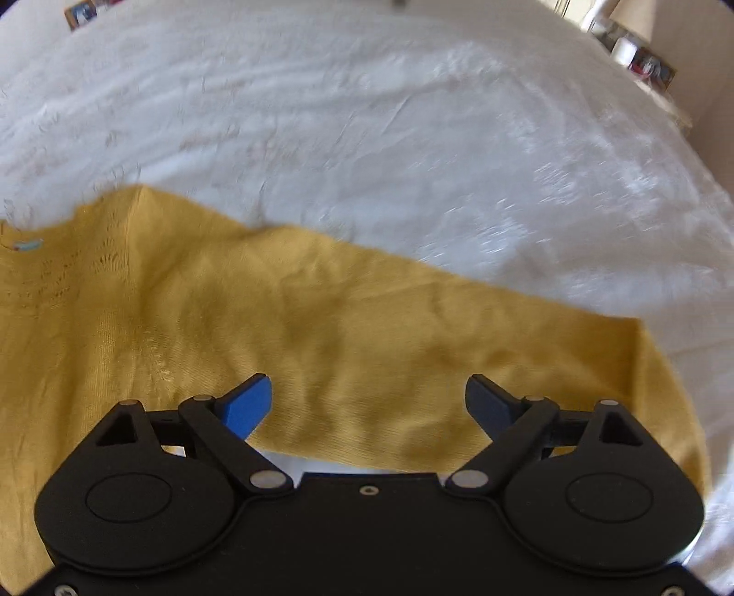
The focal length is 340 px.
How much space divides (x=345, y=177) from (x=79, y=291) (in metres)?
0.219

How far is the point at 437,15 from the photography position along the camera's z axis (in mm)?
521

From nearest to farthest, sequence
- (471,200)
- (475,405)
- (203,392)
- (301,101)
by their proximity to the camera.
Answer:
(475,405), (203,392), (471,200), (301,101)

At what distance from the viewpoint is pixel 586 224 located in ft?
0.807

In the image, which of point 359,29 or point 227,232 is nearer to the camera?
point 227,232

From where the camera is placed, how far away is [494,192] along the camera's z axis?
257 millimetres

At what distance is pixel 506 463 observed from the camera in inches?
2.37

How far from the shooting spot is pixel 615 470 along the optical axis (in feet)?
0.158

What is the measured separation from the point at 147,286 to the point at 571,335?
0.272 metres

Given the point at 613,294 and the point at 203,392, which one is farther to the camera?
the point at 613,294

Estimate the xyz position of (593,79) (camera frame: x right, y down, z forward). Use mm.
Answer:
(447, -446, 468)

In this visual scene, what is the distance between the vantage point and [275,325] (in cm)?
19.3

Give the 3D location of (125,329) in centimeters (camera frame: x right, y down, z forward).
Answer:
(-15.7, 1.8, 17.7)

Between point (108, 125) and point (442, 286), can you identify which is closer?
point (442, 286)

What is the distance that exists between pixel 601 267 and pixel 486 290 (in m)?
0.104

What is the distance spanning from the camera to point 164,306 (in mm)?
188

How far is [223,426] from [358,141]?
26.2 cm

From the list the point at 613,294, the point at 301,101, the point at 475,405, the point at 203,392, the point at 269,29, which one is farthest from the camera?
the point at 269,29

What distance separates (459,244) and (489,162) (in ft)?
0.359

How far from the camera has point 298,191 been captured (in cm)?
23.9

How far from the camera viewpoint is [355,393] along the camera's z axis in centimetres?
17.8

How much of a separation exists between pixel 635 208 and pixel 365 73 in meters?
0.341

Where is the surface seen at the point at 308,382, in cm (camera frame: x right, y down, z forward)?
(-3.4, 4.4, 18.0)
